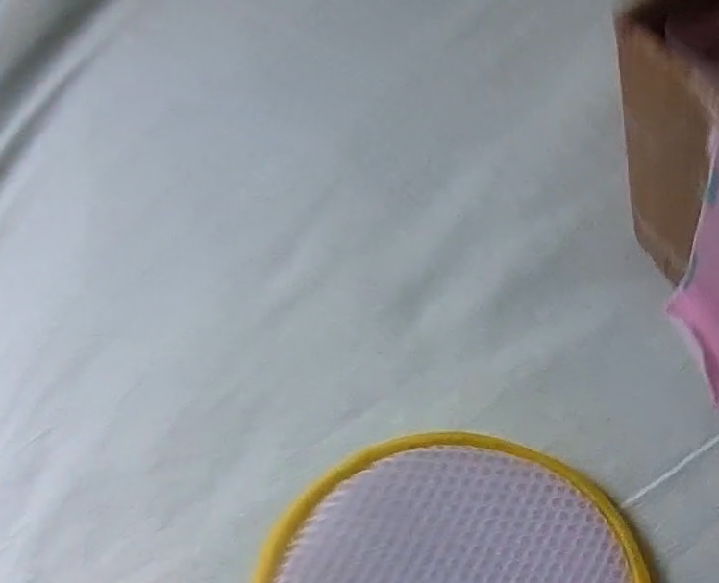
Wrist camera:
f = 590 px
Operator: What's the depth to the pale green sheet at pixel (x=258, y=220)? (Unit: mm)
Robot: 226 mm.
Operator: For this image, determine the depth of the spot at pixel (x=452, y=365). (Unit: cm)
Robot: 17.9 cm.
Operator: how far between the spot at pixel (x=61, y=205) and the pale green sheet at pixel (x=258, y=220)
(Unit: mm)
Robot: 136 mm.
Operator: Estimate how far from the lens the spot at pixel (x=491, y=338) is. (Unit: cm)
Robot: 17.6 cm.
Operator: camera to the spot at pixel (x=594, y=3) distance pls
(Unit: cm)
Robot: 19.3 cm.
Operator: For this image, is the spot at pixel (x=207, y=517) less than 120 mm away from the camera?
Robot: Nope.
